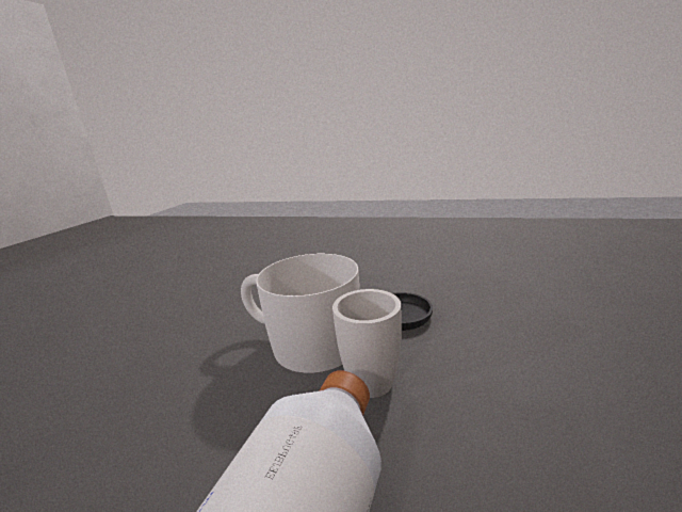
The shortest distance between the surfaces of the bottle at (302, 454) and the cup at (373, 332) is 0.02 meters.
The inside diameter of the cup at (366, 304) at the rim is 0.04 meters.
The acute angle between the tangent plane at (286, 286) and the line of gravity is 1°.
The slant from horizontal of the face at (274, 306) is 89°.
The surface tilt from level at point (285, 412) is 18°.
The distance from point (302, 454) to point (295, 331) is 0.13 meters.
